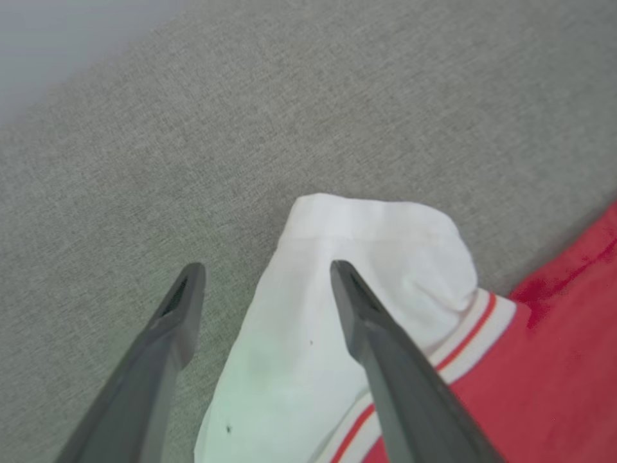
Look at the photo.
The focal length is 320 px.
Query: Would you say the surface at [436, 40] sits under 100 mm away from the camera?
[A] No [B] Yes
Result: A
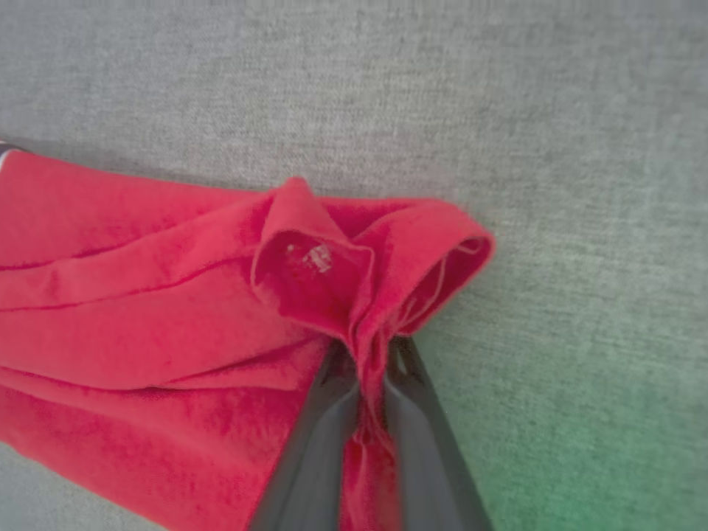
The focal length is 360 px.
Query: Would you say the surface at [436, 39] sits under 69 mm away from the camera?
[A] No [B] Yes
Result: A
